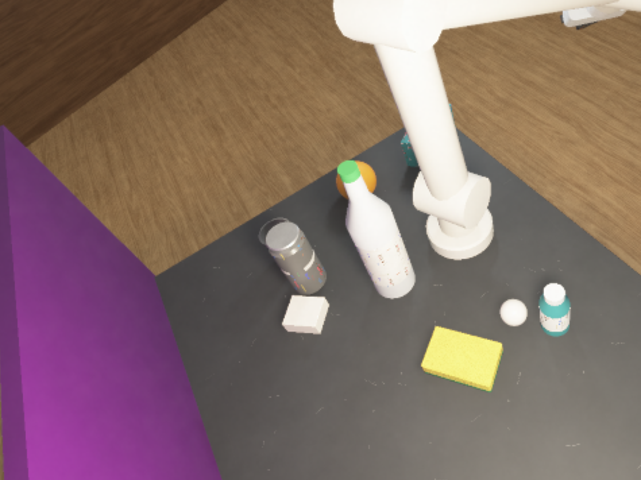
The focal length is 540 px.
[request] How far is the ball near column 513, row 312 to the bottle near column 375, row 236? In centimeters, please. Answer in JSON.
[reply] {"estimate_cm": 24.8}
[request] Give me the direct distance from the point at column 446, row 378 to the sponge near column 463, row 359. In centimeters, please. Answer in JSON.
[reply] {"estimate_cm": 4.2}
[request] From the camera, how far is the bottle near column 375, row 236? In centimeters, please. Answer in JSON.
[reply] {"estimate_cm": 83.5}
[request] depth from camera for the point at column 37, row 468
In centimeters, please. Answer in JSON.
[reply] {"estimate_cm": 50.7}
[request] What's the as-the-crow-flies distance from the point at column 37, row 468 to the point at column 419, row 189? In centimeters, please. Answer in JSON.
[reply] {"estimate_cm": 63.4}
